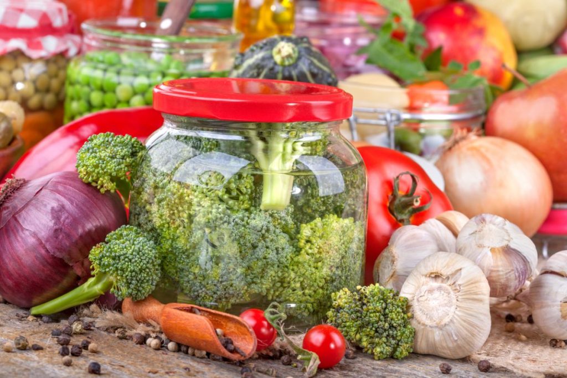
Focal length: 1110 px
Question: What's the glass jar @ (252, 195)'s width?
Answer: 0.115 meters

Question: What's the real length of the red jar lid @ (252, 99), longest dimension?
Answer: 0.083 meters

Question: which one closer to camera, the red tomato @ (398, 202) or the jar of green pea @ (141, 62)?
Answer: the red tomato

